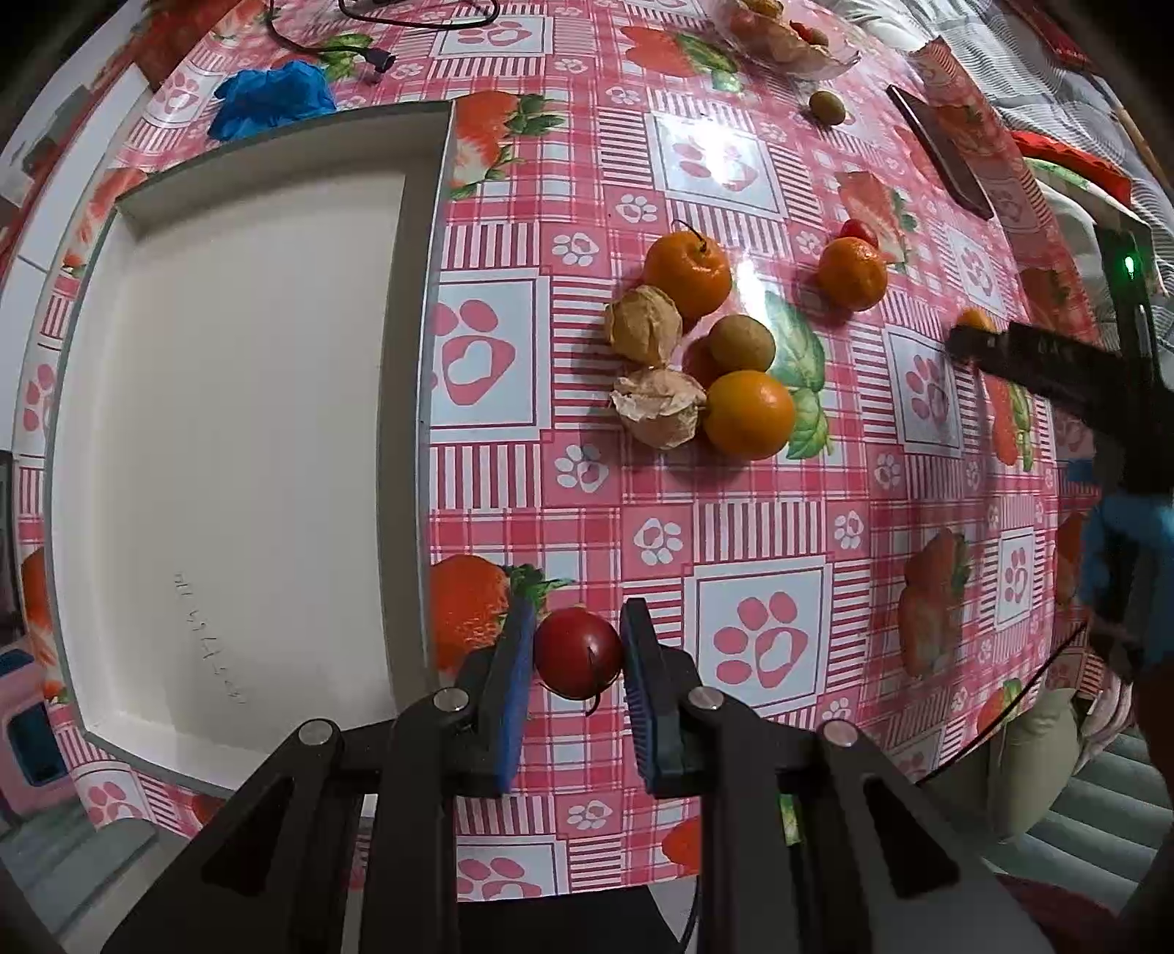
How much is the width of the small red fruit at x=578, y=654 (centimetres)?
2 centimetres.
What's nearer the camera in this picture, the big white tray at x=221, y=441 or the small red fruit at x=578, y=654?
The small red fruit.
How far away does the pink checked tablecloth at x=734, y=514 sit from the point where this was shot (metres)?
0.18 metres.
